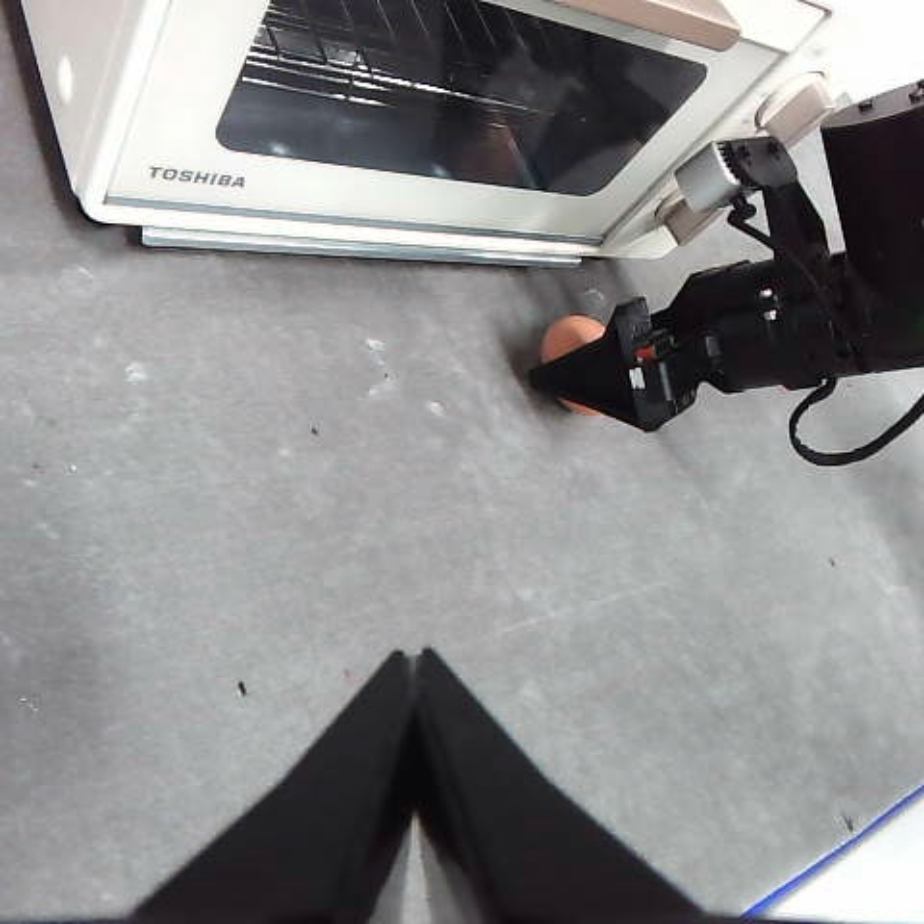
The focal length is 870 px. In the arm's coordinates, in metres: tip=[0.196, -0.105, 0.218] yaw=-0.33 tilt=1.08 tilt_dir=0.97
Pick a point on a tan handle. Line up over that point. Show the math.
Tan handle: pixel (697, 29)
Going straight down, the gripper lands: below the picture
Offset right in the picture ≈ 0.116 m
Offset up in the picture ≈ 0.282 m
Picture right, in the arm's axes = (cos(yaw), sin(yaw)) = (cos(-0.33), sin(-0.33)) = (0.946, -0.324)
Picture up, in the arm's axes = (-sin(yaw), cos(yaw)) = (0.324, 0.946)
Move = offset right × picture right + offset up × picture up = 0.116 × (0.946, -0.324) + 0.282 × (0.324, 0.946) = (0.201, 0.229) m
Goal = tip + move = (0.196, -0.105) + (0.201, 0.229) = (0.397, 0.124) m
Length of the move = √(0.201² + 0.229²) = 0.305 m
Lined up before the move (within 0.02 m)? 0.305 ≥ 0.02, so no
